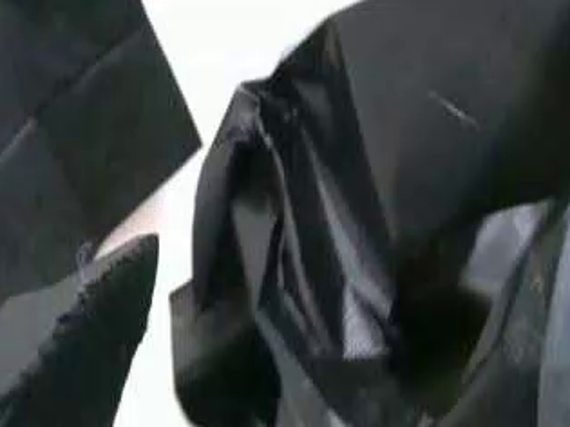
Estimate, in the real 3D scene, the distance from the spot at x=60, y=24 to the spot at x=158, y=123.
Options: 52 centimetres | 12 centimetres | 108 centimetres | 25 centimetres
12 centimetres
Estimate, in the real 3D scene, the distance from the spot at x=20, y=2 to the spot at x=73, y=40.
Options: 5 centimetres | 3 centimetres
5 centimetres
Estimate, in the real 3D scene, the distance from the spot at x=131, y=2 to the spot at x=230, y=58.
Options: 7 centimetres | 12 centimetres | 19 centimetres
19 centimetres
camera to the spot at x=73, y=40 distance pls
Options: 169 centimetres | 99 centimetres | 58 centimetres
58 centimetres
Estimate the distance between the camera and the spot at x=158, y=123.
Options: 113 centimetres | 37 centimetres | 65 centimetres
65 centimetres
